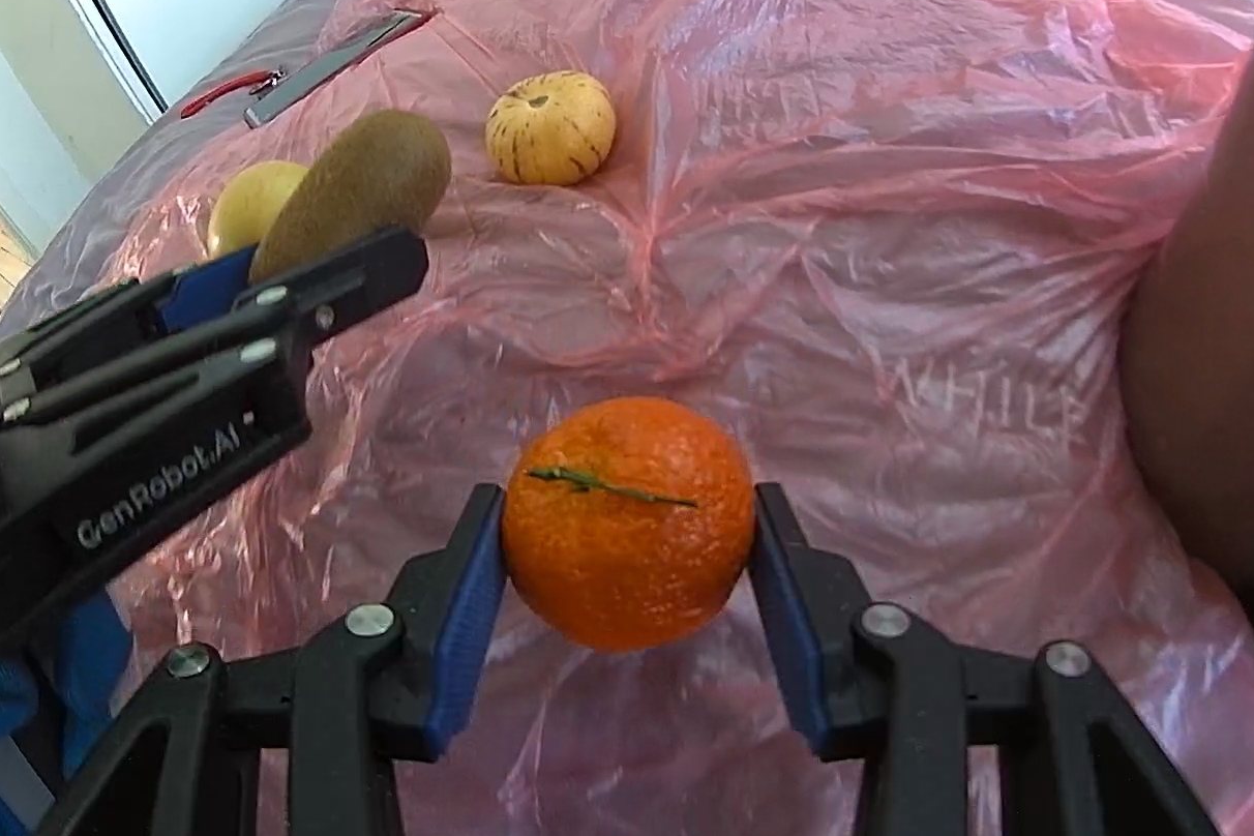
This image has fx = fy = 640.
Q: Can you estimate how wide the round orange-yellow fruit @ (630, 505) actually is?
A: roughly 4.2 cm
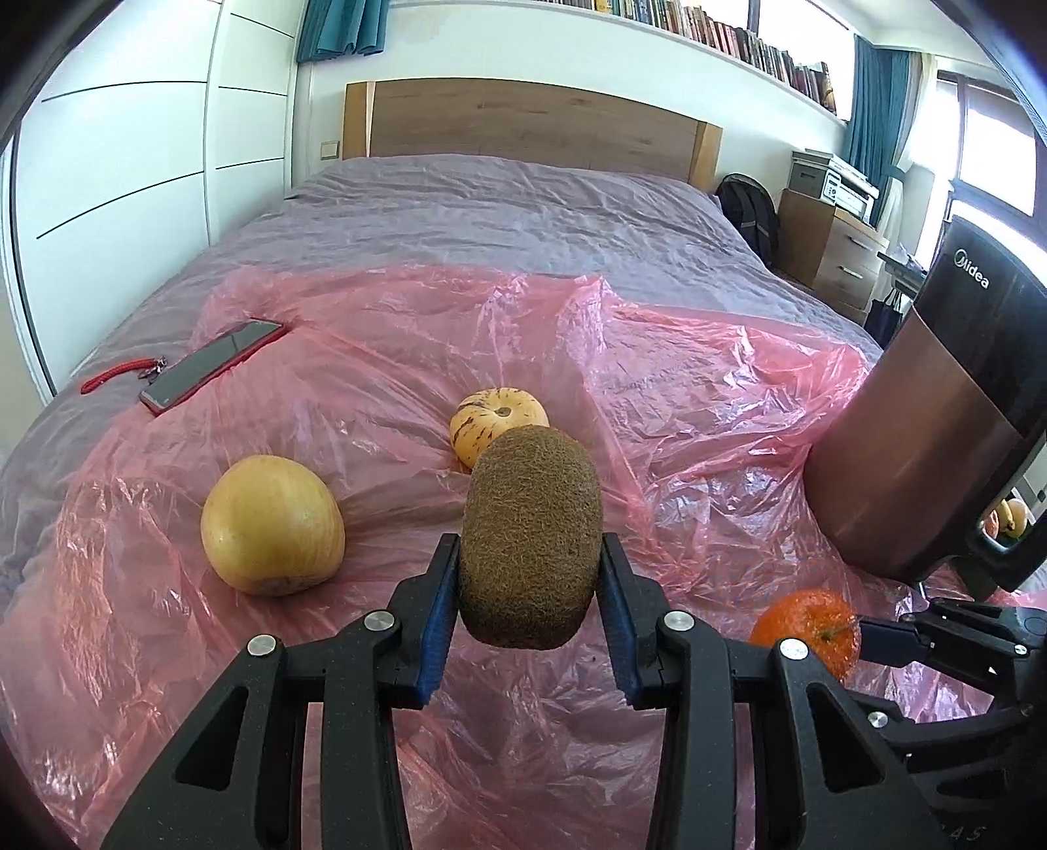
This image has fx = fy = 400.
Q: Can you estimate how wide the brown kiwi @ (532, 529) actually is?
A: roughly 3.7 cm
